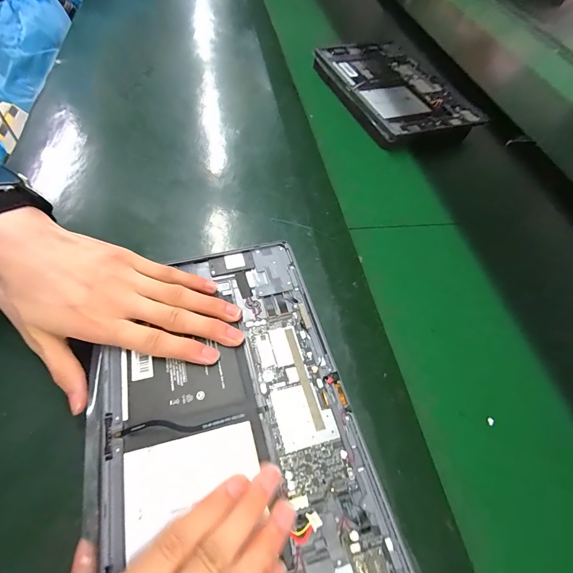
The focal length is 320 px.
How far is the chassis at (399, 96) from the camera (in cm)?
50.6
